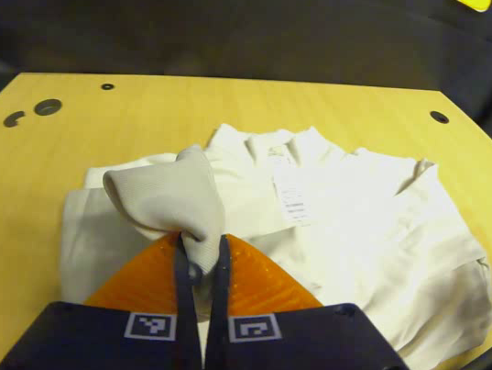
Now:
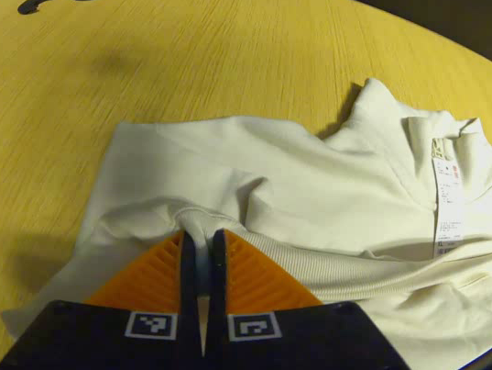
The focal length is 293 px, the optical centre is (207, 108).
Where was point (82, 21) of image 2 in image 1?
[47, 130]
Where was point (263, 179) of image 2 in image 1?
[161, 186]
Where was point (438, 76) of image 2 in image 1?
[288, 110]
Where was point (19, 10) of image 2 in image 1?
[4, 125]
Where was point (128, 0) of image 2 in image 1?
[74, 111]
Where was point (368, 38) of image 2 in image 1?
[230, 101]
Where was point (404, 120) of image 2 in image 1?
[245, 142]
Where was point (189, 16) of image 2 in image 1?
[112, 115]
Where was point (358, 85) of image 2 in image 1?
[215, 130]
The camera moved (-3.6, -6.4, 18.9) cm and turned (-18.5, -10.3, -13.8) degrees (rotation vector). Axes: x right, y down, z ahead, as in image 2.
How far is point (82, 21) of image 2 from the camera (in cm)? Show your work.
In image 1: (47, 130)
Lens distortion: too large to triangulate
Depth by eye ≈ 27.1 cm
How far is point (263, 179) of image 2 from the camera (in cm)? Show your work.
In image 1: (161, 186)
Lens distortion: too large to triangulate
Depth by eye ≈ 17.0 cm
